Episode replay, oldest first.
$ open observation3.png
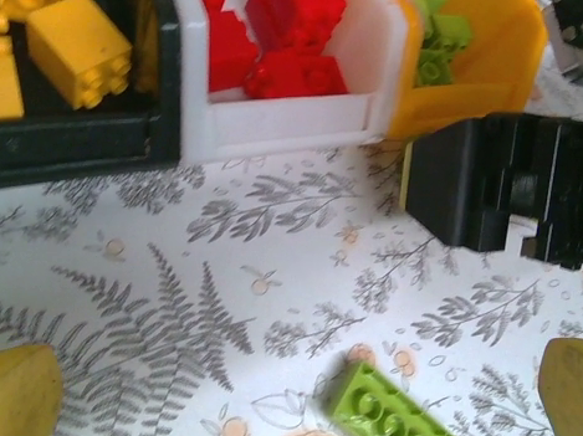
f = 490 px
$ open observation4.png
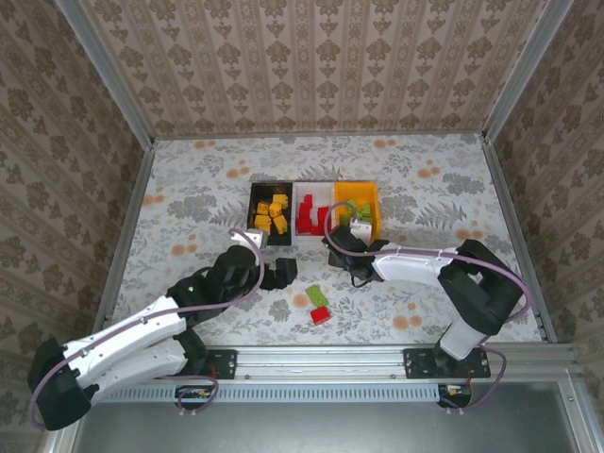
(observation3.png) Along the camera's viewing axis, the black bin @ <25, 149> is 0.190 meters out.
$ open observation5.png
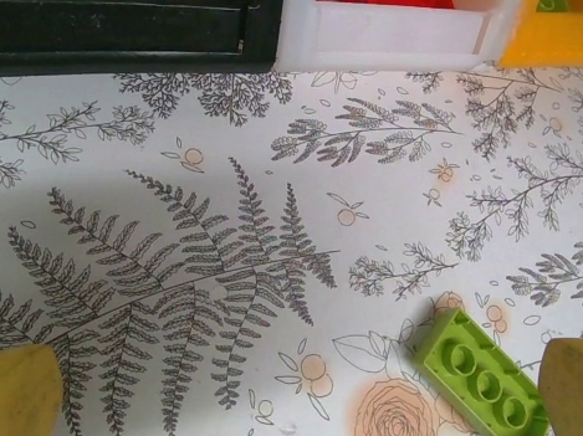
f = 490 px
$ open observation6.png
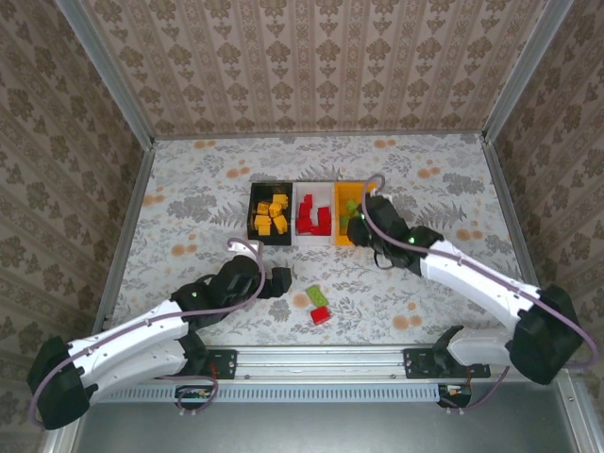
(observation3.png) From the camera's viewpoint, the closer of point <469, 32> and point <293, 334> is point <293, 334>.
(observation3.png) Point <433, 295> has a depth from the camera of 0.289 meters.
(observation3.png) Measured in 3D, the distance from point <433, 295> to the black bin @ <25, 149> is 0.226 meters.
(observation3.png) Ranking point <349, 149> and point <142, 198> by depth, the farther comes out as point <349, 149>.
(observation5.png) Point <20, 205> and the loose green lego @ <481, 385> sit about 0.202 meters from each other.
